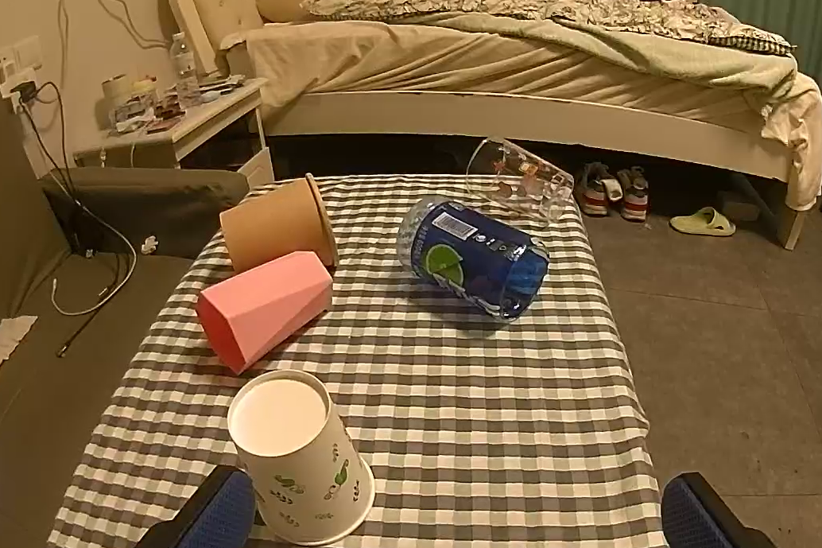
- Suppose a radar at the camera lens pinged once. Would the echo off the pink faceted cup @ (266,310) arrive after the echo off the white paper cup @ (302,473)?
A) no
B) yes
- B
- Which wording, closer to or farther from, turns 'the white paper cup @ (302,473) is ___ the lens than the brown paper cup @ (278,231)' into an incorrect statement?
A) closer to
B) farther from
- B
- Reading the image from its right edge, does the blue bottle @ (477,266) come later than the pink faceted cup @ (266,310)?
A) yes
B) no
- B
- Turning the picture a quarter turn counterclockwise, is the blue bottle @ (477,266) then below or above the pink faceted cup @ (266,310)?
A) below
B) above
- B
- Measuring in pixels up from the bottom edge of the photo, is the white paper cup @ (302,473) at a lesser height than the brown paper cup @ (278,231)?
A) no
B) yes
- B
